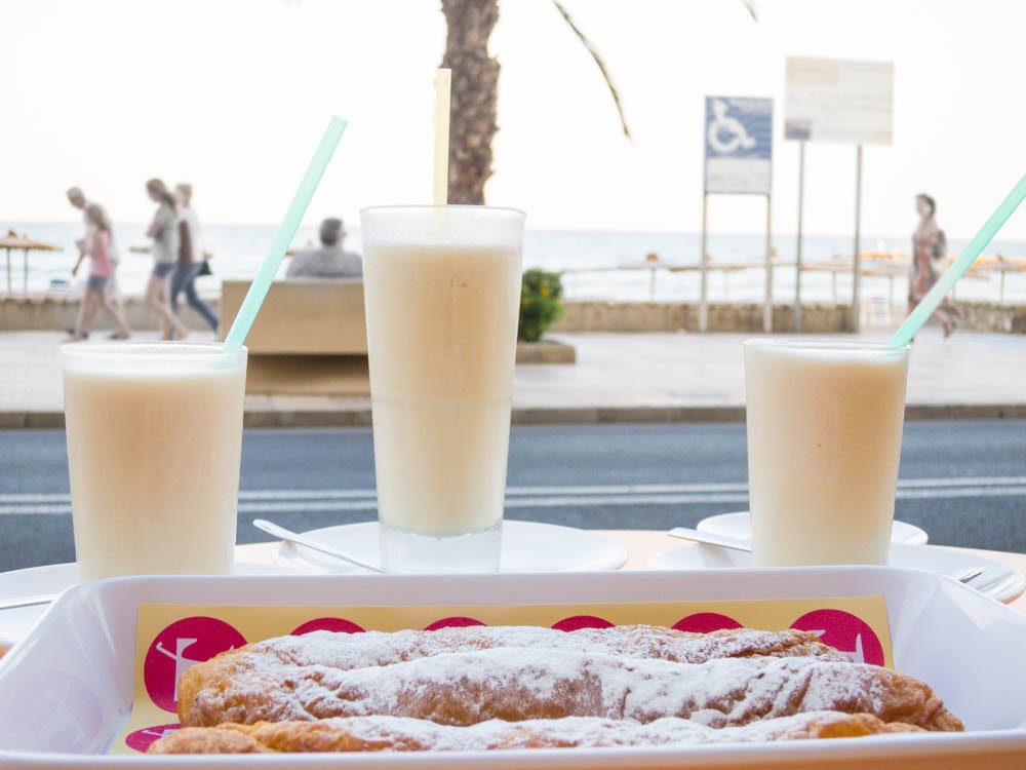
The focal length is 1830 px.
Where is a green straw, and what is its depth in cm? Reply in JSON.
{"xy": [284, 234], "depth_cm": 74.1}
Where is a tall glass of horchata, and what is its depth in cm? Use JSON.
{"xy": [440, 379], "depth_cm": 75.5}
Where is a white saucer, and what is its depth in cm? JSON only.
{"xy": [513, 553], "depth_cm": 82.9}
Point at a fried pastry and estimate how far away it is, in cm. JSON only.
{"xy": [554, 690], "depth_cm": 56.0}
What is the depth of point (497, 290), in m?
0.761
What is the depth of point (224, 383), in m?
0.722
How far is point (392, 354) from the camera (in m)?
0.761
